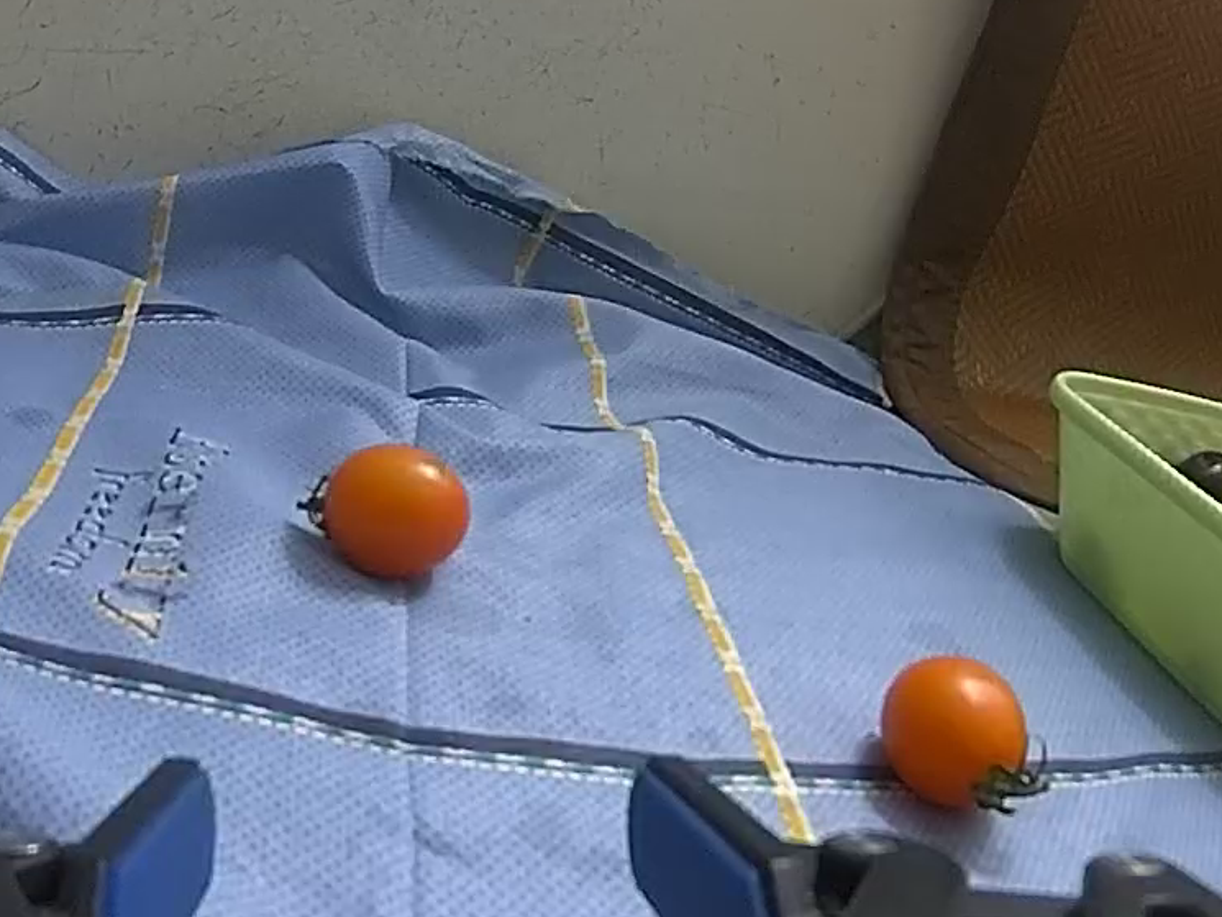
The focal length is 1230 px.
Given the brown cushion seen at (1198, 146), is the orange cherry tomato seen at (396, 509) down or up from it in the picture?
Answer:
Down.
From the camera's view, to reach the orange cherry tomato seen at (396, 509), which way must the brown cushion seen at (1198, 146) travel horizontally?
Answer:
Left.
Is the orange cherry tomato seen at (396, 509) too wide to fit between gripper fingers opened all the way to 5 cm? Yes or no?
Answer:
No.
